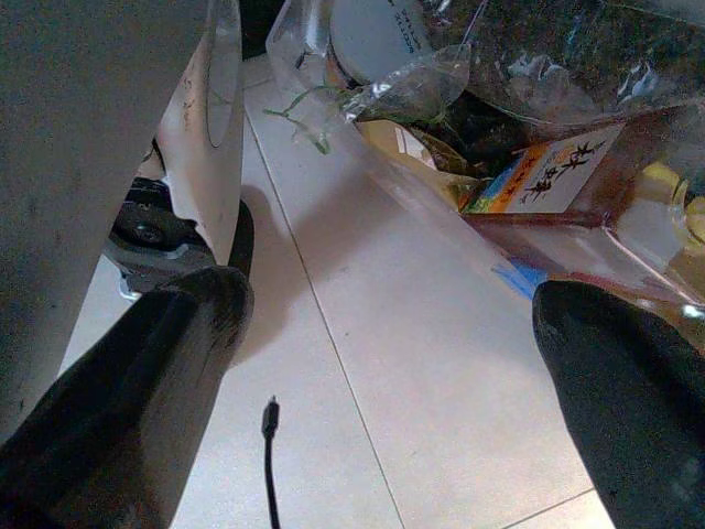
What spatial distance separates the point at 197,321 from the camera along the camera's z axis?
2.83 inches

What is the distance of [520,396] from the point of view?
0.53 m

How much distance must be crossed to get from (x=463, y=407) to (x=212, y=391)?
496 mm

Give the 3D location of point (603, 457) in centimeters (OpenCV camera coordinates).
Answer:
(4.3, 3.4, 7.6)

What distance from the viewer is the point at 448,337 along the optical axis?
532 mm

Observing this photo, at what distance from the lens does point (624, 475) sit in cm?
7.1

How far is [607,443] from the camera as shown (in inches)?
2.94

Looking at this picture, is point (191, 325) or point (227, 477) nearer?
point (191, 325)

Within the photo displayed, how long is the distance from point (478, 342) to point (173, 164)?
1.342ft

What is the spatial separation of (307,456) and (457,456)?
0.18m

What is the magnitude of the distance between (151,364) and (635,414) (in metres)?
0.07

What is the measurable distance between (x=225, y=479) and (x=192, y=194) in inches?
15.73

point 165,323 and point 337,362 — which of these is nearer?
point 165,323

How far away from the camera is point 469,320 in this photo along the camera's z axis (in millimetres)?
533

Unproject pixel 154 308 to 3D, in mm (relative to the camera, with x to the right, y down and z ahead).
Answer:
(-32, 8, 71)

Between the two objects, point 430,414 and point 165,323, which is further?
point 430,414

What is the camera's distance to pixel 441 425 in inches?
20.83

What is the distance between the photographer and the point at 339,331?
21.04 inches

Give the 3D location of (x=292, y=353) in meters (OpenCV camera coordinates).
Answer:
(-0.072, 0.112, 0.531)

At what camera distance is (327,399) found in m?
0.53
